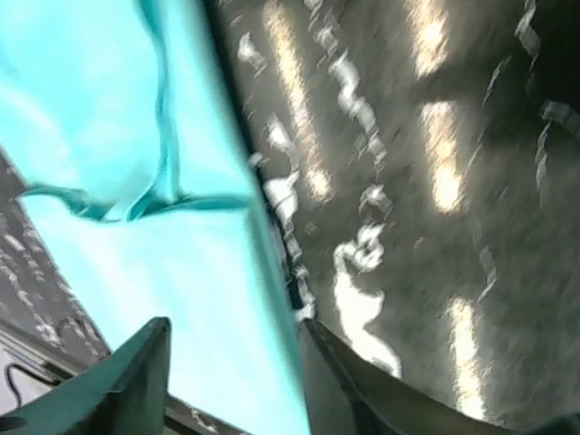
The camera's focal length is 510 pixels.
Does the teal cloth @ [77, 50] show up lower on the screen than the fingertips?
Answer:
No.
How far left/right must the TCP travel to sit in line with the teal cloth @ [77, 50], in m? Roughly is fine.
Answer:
Best guess: 0.07m left.
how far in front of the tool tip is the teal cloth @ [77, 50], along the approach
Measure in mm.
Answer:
Around 148mm forward.
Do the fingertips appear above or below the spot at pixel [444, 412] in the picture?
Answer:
The fingertips appear above the spot at pixel [444, 412] in the picture.
